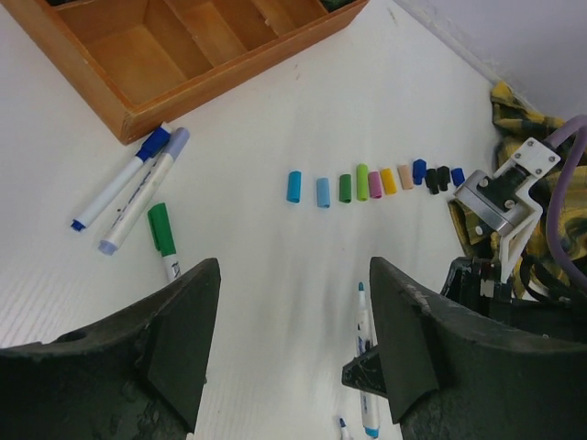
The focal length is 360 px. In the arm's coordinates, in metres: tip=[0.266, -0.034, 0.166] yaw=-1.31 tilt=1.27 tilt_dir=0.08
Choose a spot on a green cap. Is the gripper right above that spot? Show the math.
Green cap: pixel (158, 215)
Where the gripper would land: (193, 303)
Gap right in the picture ≈ -0.036 m
Gap up in the picture ≈ 0.063 m
Picture right, in the arm's axes = (cos(yaw), sin(yaw)) = (cos(-1.31), sin(-1.31)) = (0.258, -0.966)
Picture up, in the arm's axes = (-sin(yaw), cos(yaw)) = (0.966, 0.258)
Move = gap right × picture right + gap up × picture up = -0.036 × (0.258, -0.966) + 0.063 × (0.966, 0.258) = (0.052, 0.051) m
Target = tip + move = (0.266, -0.034) + (0.052, 0.051) = (0.318, 0.017) m
Distance to move = √(0.052² + 0.051²) = 0.073 m
Lined up (within 0.02 m)? 0.073 ≥ 0.02, so no
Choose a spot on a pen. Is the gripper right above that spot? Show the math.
Pen: pixel (160, 137)
Where the gripper would land: (193, 303)
Gap right in the picture ≈ -0.043 m
Gap up in the picture ≈ 0.129 m
Picture right, in the arm's axes = (cos(yaw), sin(yaw)) = (cos(-1.31), sin(-1.31)) = (0.258, -0.966)
Picture up, in the arm's axes = (-sin(yaw), cos(yaw)) = (0.966, 0.258)
Move = gap right × picture right + gap up × picture up = -0.043 × (0.258, -0.966) + 0.129 × (0.966, 0.258) = (0.114, 0.075) m
Target = tip + move = (0.266, -0.034) + (0.114, 0.075) = (0.380, 0.041) m
Distance to move = √(0.114² + 0.075²) = 0.136 m
Lined up (within 0.02 m)? 0.136 ≥ 0.02, so no
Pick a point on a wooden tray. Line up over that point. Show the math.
Wooden tray: pixel (145, 61)
Where the gripper would land: (193, 303)
Gap right in the picture ≈ -0.064 m
Gap up in the picture ≈ 0.202 m
Picture right, in the arm's axes = (cos(yaw), sin(yaw)) = (cos(-1.31), sin(-1.31)) = (0.258, -0.966)
Picture up, in the arm's axes = (-sin(yaw), cos(yaw)) = (0.966, 0.258)
Move = gap right × picture right + gap up × picture up = -0.064 × (0.258, -0.966) + 0.202 × (0.966, 0.258) = (0.179, 0.114) m
Target = tip + move = (0.266, -0.034) + (0.179, 0.114) = (0.445, 0.080) m
Distance to move = √(0.179² + 0.114²) = 0.212 m
Lined up before the move (within 0.02 m)? 0.212 ≥ 0.02, so no
